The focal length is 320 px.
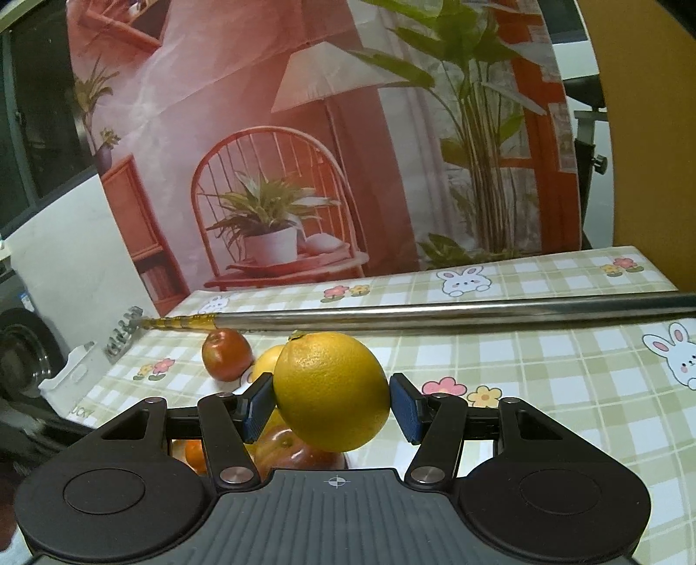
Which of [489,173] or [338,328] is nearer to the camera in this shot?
[338,328]

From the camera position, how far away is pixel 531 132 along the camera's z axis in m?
0.486

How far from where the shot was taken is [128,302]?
1.266m

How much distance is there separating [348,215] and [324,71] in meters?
0.320

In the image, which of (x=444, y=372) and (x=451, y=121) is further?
(x=451, y=121)

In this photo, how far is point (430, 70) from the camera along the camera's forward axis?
0.483 m

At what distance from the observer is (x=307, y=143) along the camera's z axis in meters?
0.620

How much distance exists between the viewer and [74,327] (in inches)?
47.72

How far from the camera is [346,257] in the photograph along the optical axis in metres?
0.744

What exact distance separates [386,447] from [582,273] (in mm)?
361

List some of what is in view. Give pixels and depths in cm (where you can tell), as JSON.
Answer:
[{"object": "metal rod", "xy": [435, 313], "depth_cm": 34.7}, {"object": "tablecloth", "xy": [544, 383], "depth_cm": 23.9}, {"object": "large yellow orange", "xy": [333, 391], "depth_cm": 11.1}, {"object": "yellow citrus", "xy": [268, 363]}, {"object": "red apple", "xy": [227, 354], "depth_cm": 36.4}]

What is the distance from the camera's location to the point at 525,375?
0.839 feet

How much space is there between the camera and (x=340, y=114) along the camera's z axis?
0.572 m

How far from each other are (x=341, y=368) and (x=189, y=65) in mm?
810

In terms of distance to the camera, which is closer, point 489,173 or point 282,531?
point 282,531

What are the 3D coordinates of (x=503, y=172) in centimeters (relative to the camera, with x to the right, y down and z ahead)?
(33.8, -26.2, 54.5)

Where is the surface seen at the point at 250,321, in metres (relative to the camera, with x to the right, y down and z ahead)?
(-0.123, 0.027, 0.470)

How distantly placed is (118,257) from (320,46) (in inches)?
47.27
